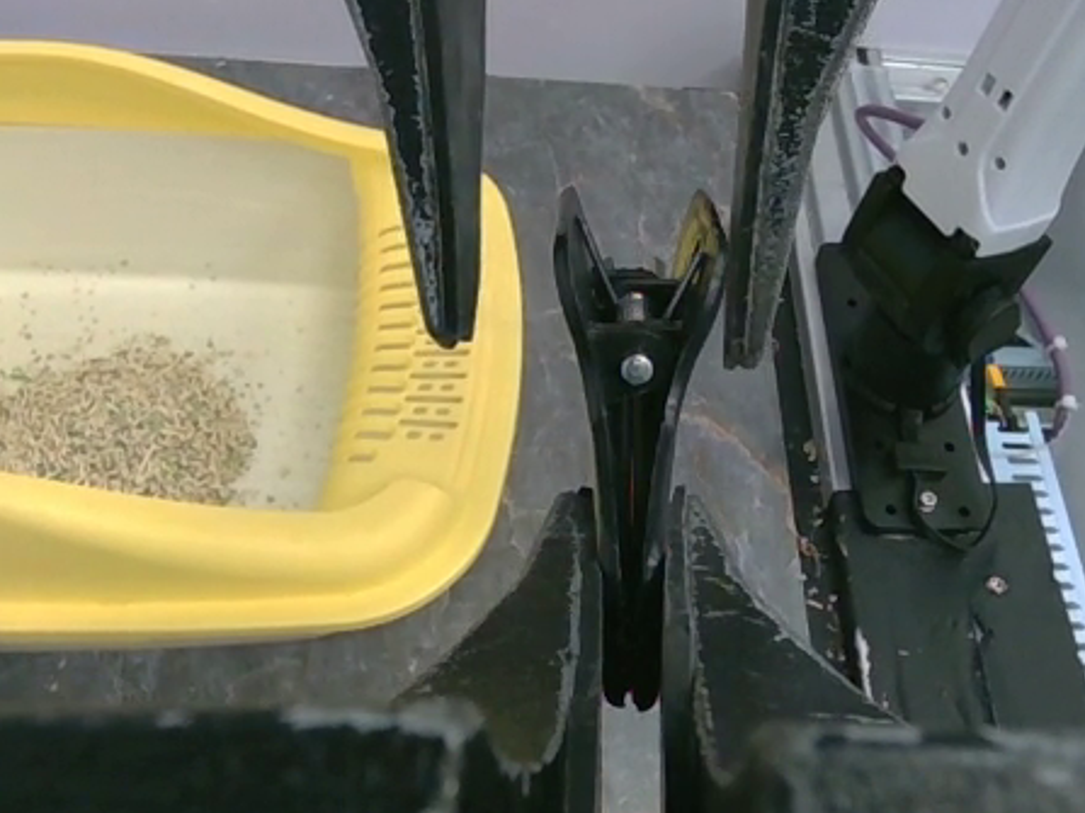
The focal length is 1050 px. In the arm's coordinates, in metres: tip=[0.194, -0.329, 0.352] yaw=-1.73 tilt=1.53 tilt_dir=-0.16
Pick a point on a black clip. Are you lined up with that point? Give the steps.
Black clip: at (637, 311)
Going straight down, the gripper lands at: (638, 517)
Gap right in the image ≈ -0.001 m
Gap up in the image ≈ 0.020 m
Image right, in the arm's axes = (cos(yaw), sin(yaw)) = (cos(-1.73), sin(-1.73)) = (-0.159, -0.987)
Image up, in the arm's axes = (-sin(yaw), cos(yaw)) = (0.987, -0.159)
Move = gap right × image right + gap up × image up = -0.001 × (-0.159, -0.987) + 0.020 × (0.987, -0.159) = (0.020, -0.002) m
New position = tip + move = (0.194, -0.329) + (0.020, -0.002) = (0.214, -0.331) m
Length of the move = √(0.020² + (-0.002)²) = 0.02010 m
Lined up (within 0.02 m)? 0.02010 ≥ 0.02, so no
